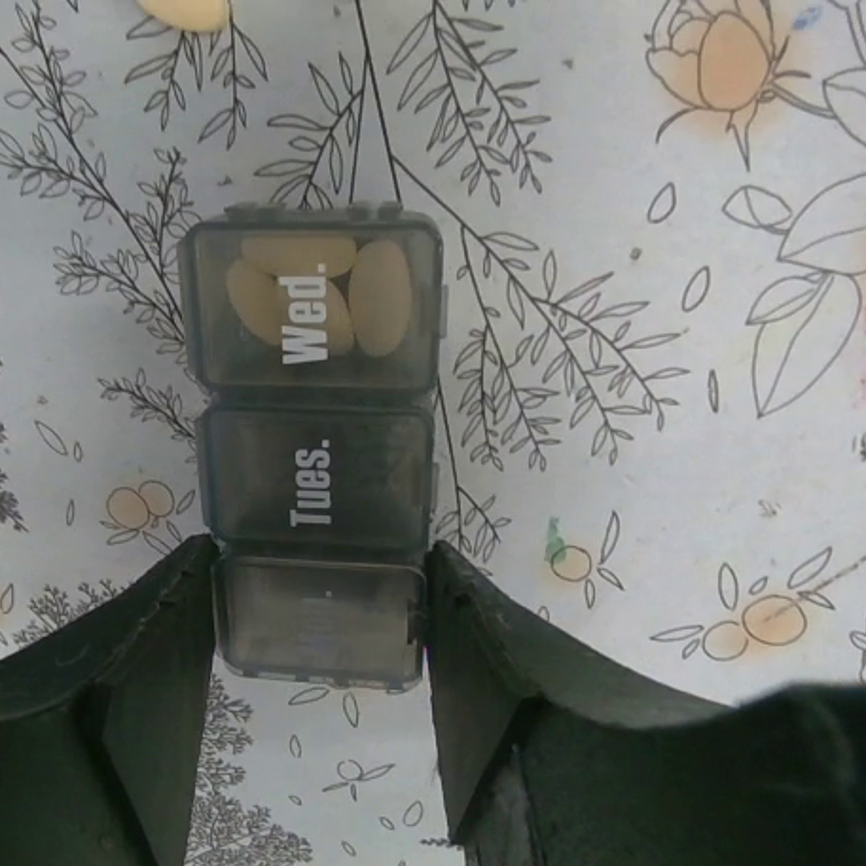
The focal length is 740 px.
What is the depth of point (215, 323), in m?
0.12
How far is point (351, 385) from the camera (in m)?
0.12
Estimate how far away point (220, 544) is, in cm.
13.3
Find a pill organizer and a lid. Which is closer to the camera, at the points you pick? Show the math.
Pill organizer: pixel (315, 313), depth ~ 11.1 cm
Lid: pixel (340, 624), depth ~ 13.4 cm
Compare the depths: 11.1 < 13.4
Closer: pill organizer
